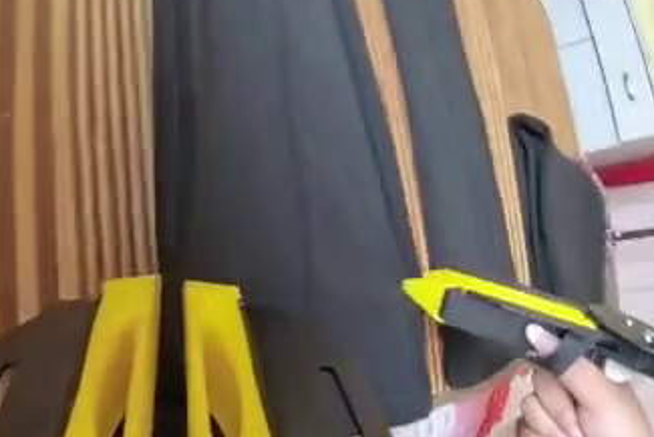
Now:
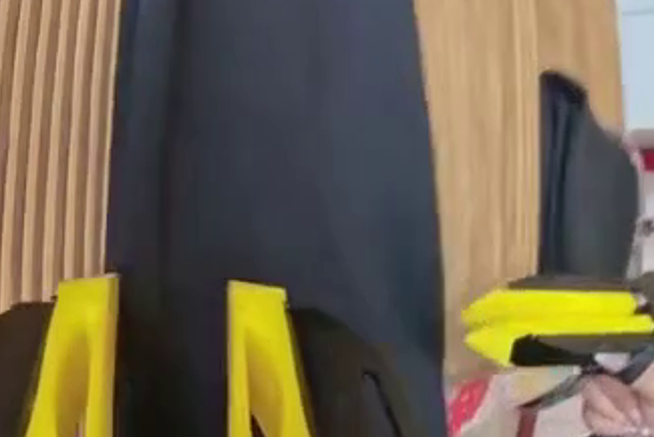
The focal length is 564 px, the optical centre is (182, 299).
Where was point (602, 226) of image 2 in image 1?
[579, 245]
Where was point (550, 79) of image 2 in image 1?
[516, 122]
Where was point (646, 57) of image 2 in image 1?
[587, 83]
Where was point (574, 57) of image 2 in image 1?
[530, 97]
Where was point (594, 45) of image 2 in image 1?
[543, 82]
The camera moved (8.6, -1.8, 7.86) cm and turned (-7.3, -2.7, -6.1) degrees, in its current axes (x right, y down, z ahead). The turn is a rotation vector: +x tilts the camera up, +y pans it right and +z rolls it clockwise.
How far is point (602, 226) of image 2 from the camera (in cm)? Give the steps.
Same point in image 1: (579, 245)
Lens distortion: too large to triangulate
Depth by eye ≈ 59.7 cm
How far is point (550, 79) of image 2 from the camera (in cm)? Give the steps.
Same point in image 1: (516, 122)
Lens distortion: too large to triangulate
Depth by eye ≈ 53.7 cm
